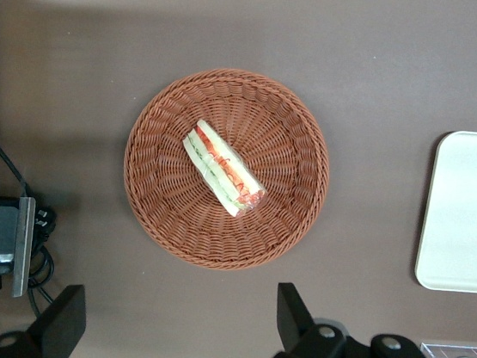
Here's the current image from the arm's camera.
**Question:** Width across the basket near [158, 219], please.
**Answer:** 291 millimetres

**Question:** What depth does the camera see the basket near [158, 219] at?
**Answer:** 504 millimetres

